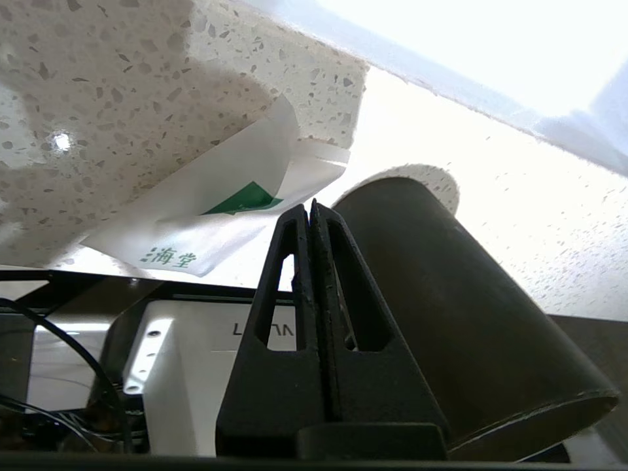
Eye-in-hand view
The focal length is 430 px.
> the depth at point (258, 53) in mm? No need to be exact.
144
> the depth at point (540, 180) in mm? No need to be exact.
253
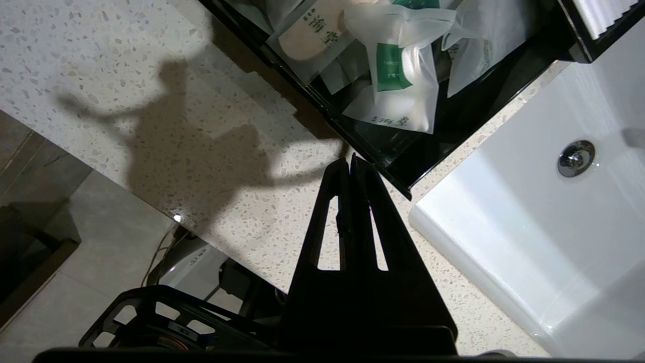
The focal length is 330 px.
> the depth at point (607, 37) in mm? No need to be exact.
184
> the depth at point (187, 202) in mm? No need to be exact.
262
